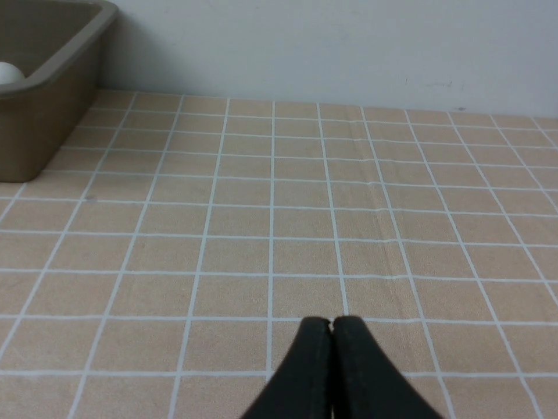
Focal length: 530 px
1. What distance separates the spot at (453, 238) from the camera?
390 millimetres
2. Distance from camera to the spot at (99, 151) minus distance to the box located at (6, 134): what is it?
85 millimetres
3. Of the two, the spot at (30, 170) and the spot at (232, 41), which is closest to the camera?
the spot at (30, 170)
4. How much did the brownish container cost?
I can't tell its price from a photo.
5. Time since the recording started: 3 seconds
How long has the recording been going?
It has been going for 3 seconds.
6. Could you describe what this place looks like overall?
A flat tan surface marked with a grid of pale lines stretches back to a plain, light grey wall. A brownish container with a rounded corner sits at the upper left, with something white partly visible inside it. The dark tips of a gripper poke in from the bottom edge.
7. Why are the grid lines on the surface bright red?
They aren't red; the grid lines are a pale, whitish colour.
8. Tell me: the spot at (419, 34) or the spot at (182, 342), which is nearer the camera?
the spot at (182, 342)
